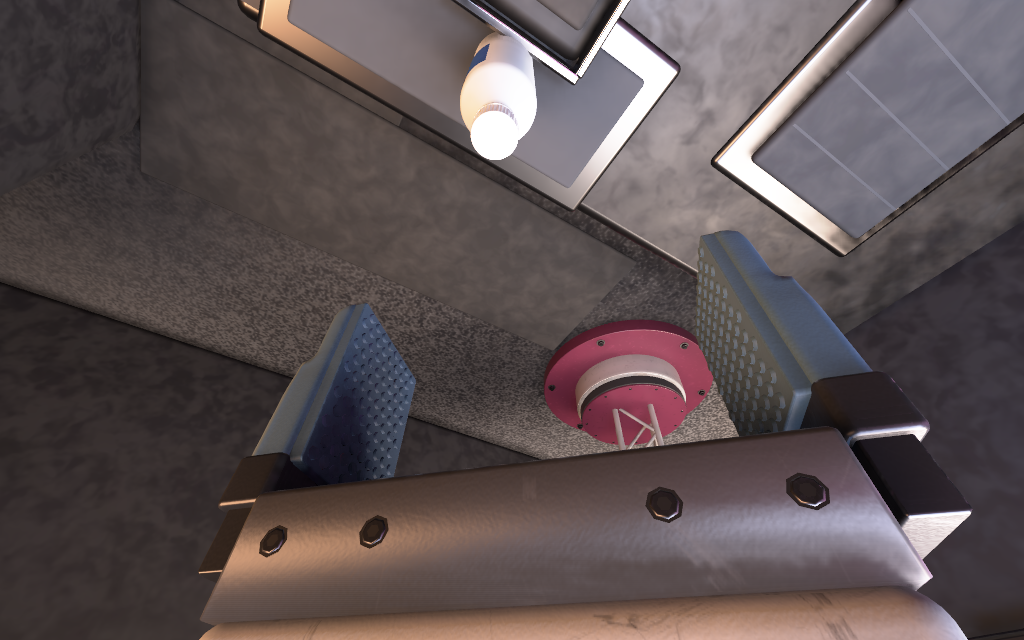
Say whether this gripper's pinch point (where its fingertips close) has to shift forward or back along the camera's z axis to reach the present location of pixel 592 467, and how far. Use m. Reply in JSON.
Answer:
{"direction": "back", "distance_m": 0.067}

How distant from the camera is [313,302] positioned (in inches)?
49.40

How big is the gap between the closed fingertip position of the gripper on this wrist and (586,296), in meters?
1.090

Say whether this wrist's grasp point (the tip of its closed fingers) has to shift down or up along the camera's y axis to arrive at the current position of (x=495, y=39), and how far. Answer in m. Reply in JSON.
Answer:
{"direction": "up", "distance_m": 0.251}

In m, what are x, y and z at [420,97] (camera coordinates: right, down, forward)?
(-0.099, -0.240, 0.457)

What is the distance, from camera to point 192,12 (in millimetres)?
771

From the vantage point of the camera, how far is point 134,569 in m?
0.971

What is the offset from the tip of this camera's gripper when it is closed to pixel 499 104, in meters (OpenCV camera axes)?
(-0.016, -0.143, 0.151)

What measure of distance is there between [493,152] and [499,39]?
0.164 metres

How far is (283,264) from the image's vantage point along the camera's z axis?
45.83 inches

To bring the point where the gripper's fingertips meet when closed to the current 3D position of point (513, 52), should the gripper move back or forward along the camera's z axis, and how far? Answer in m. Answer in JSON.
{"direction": "forward", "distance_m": 0.214}

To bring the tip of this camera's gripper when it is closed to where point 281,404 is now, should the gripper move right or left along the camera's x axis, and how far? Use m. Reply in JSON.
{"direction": "left", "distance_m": 0.063}

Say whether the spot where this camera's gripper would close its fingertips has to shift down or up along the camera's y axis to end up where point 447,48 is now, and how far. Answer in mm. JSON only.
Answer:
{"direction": "up", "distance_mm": 273}

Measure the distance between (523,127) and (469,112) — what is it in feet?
0.137

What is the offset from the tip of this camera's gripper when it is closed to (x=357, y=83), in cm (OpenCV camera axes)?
(-17.5, -25.6, 32.7)

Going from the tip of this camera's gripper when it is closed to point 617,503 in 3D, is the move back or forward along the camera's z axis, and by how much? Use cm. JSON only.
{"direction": "back", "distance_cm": 7.2}

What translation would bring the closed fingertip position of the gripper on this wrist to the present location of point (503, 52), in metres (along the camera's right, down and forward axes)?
(-0.014, -0.212, 0.204)

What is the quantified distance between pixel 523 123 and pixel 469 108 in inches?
1.62

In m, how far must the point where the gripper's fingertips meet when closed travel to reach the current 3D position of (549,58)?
0.369

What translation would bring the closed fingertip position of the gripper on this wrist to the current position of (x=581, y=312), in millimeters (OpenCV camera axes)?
(196, -22, 1110)
